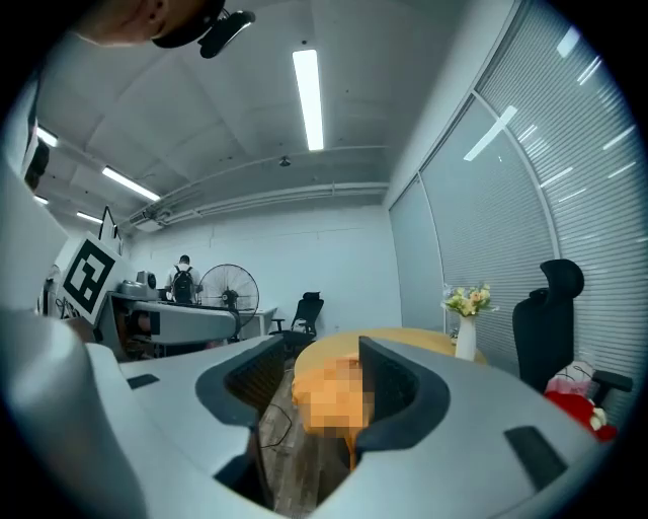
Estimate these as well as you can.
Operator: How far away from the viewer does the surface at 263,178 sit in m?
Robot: 2.91
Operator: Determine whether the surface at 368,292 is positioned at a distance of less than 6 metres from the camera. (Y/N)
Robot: Y
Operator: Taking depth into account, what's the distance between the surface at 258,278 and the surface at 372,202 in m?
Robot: 2.74
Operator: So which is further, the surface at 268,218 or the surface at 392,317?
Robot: surface at 268,218
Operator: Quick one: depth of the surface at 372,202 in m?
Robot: 2.94
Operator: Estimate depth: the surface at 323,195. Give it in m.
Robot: 2.62
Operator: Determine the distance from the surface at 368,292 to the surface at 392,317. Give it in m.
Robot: 0.63
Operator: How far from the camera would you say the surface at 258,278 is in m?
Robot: 2.84
